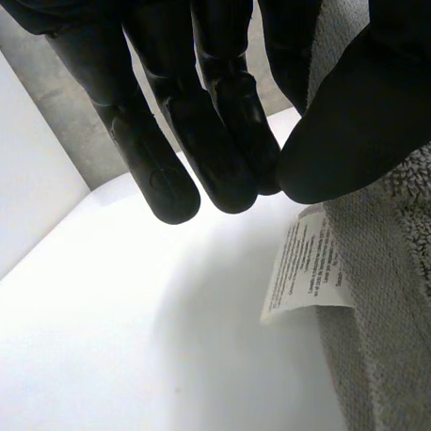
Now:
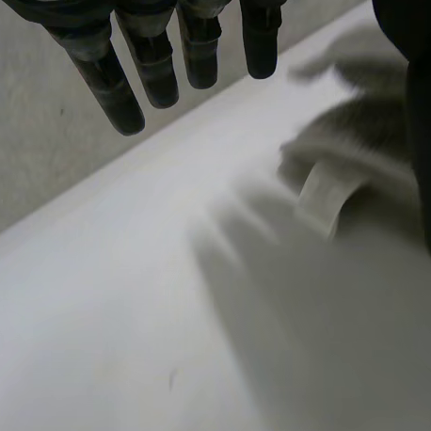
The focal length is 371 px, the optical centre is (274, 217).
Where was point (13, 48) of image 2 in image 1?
out of view
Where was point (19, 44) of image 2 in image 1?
out of view
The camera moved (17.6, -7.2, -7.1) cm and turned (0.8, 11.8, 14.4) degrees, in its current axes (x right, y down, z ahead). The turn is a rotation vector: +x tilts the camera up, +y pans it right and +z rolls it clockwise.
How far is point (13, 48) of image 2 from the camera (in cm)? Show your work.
Match in image 1: out of view, so can't triangulate
Depth by eye ≈ 49.9 cm
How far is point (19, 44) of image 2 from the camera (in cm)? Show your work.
Match in image 1: out of view, so can't triangulate
Depth by eye ≈ 50.0 cm
